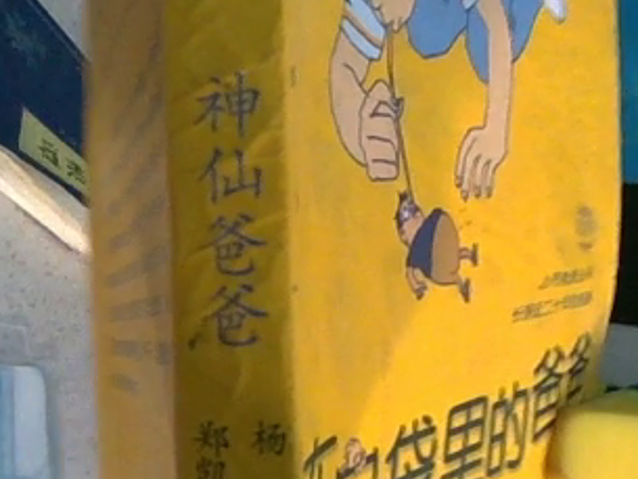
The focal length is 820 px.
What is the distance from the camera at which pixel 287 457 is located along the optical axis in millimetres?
67

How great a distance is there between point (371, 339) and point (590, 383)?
0.09 metres

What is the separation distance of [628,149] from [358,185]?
609mm

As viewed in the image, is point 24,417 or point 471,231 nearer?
point 471,231

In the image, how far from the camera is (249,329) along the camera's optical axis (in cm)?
6.8

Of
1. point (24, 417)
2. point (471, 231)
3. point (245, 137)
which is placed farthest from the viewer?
point (24, 417)

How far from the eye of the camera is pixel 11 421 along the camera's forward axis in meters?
0.40

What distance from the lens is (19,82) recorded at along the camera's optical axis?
44.6 cm

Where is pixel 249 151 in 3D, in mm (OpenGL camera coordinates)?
(-6, 7, -70)

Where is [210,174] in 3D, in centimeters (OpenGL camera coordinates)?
(-0.9, 0.5, -7.0)

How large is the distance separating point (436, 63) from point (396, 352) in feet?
0.15

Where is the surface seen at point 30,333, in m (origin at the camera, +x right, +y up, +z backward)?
(-0.159, -0.051, -0.432)

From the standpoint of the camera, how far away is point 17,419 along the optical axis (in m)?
0.41

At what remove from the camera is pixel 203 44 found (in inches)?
2.79

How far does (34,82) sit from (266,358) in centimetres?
43.5

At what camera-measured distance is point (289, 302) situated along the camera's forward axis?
69 mm

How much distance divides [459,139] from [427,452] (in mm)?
50

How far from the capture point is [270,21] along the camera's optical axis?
0.233 ft

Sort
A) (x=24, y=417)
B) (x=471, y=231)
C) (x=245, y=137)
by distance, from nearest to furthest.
(x=245, y=137) → (x=471, y=231) → (x=24, y=417)

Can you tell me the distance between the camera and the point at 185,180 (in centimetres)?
7.0
